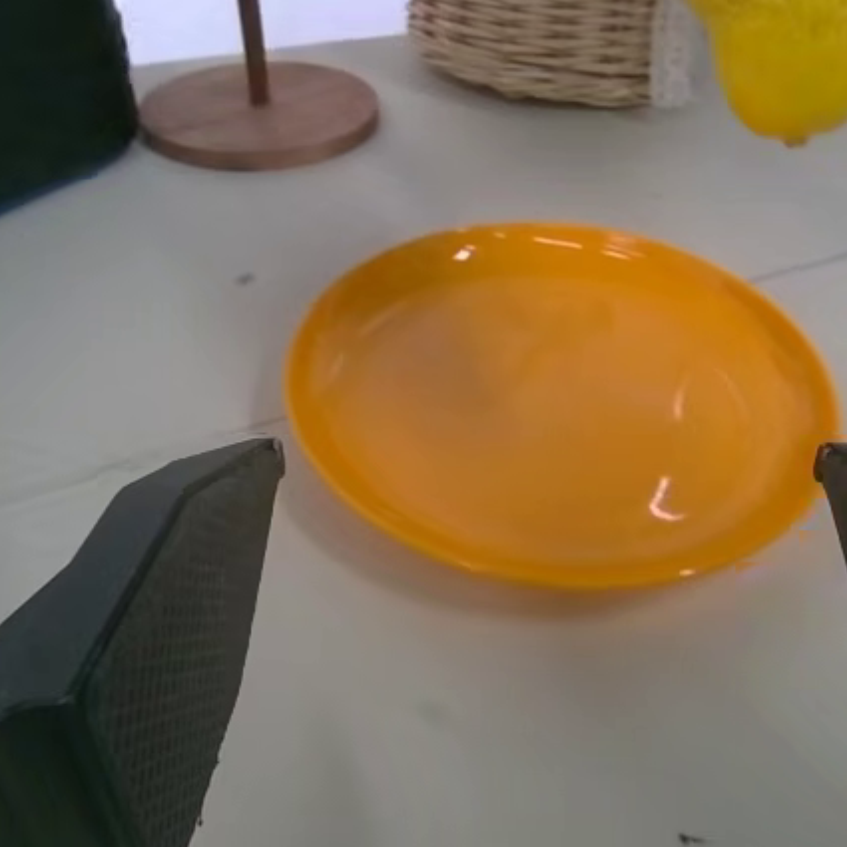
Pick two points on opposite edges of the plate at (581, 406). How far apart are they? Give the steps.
Physical span ≈ 18.5 cm
Edge pixels: (287, 406), (836, 406)
Span in pixels = 836 - 287 = 549 px
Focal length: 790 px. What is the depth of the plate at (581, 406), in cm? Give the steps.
Distance = focal length · physical span / span in pixels = 790 · 18.5 / 549 = 26.6 cm
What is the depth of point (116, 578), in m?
0.07
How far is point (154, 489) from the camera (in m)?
0.08
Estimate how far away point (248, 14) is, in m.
0.43
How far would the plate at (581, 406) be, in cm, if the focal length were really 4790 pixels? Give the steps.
Distance = focal length · physical span / span in pixels = 4790 · 18.5 / 549 = 161.4 cm
